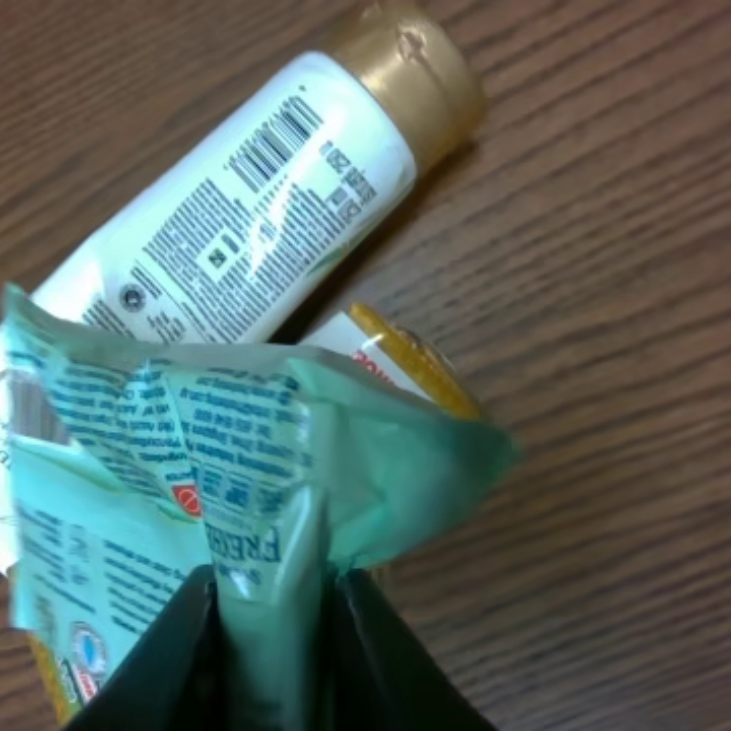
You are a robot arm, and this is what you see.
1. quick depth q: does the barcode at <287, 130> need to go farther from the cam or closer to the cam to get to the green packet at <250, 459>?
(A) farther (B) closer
B
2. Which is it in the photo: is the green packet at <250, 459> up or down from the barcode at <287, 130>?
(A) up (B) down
B
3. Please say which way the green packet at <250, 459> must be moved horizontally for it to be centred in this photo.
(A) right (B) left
A
